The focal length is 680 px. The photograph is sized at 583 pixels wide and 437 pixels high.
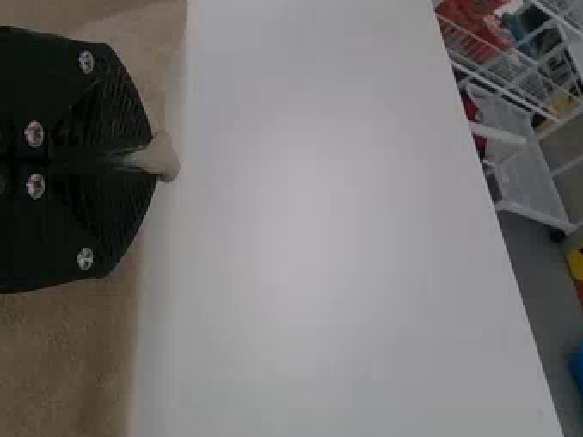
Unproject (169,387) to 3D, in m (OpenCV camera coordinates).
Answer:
(-0.061, 0.087, 0.368)

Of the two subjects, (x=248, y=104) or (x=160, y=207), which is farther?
(x=248, y=104)

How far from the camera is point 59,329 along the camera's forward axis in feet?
1.09

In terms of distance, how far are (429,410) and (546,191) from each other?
81.60 inches

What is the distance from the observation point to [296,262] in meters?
0.46

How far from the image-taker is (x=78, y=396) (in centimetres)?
32.3

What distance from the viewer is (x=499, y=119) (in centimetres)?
231.9

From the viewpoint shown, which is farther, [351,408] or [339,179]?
[339,179]

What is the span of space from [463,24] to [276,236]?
1.42 meters

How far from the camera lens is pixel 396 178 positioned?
1.878ft

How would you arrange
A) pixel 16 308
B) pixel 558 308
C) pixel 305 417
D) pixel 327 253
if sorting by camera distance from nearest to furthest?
pixel 16 308 < pixel 305 417 < pixel 327 253 < pixel 558 308

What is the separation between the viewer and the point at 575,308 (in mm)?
2240

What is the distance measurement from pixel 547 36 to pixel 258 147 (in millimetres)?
2504

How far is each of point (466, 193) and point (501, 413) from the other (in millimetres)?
209

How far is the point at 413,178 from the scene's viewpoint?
1.923ft

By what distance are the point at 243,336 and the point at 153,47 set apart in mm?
195

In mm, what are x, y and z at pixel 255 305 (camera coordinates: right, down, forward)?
(-21, 52, 424)

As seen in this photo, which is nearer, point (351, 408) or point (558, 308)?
point (351, 408)

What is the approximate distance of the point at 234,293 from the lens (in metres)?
0.42

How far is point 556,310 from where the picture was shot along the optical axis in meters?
2.17

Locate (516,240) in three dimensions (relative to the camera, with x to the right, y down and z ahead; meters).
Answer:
(0.761, 0.075, 2.237)

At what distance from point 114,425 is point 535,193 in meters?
2.19

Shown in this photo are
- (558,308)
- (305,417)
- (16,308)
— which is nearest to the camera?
(16,308)
